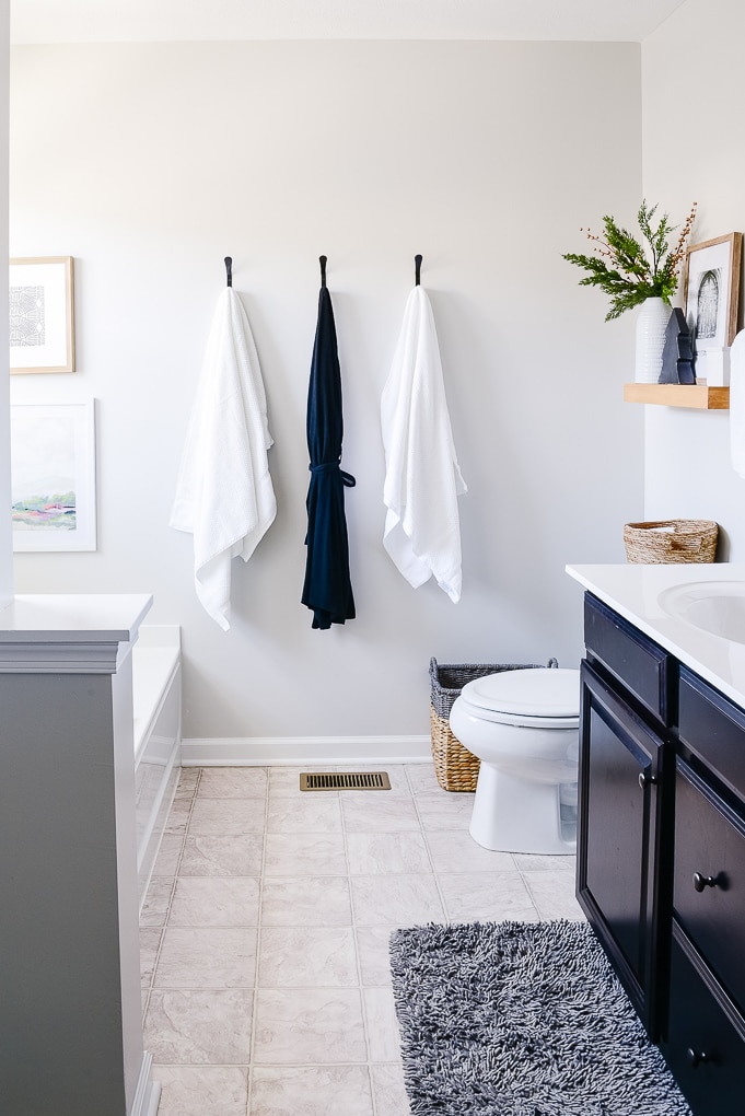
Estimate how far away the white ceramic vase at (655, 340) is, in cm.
296.7
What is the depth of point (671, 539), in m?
2.812
